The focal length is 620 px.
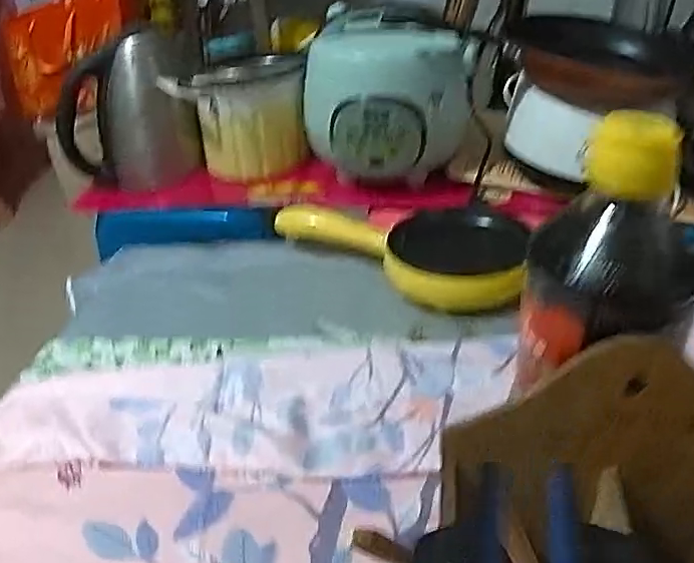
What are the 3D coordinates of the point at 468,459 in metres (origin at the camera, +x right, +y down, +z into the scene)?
(0.048, 0.072, 0.240)

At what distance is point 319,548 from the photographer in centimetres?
35.5

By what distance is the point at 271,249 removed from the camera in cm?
70.9

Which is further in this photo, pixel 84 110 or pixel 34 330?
pixel 34 330

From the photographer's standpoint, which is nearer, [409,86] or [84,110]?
[409,86]

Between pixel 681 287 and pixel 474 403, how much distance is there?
252 mm

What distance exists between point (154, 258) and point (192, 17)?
4.335ft

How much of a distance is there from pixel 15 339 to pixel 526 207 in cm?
125.4

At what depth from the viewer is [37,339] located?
1.369 m

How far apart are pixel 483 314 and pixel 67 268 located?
53.89 inches

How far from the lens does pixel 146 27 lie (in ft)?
2.596

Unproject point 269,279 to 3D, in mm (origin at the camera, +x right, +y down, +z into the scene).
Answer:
(-83, -2, 655)

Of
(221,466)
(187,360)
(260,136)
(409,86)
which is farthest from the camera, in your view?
(260,136)

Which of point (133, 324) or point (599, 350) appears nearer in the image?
point (599, 350)

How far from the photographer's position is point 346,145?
2.447ft

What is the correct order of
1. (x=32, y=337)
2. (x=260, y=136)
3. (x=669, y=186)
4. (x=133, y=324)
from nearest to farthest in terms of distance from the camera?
(x=669, y=186) → (x=133, y=324) → (x=260, y=136) → (x=32, y=337)

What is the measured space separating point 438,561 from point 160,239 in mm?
785

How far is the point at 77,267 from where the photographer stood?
1581 millimetres

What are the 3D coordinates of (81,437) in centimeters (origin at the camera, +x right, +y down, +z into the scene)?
(-21.8, 11.5, 45.1)

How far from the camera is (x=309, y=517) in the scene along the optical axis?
37.8 cm

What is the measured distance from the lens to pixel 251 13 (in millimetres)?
1712

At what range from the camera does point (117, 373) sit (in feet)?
1.656

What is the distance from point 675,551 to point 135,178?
2.657 ft
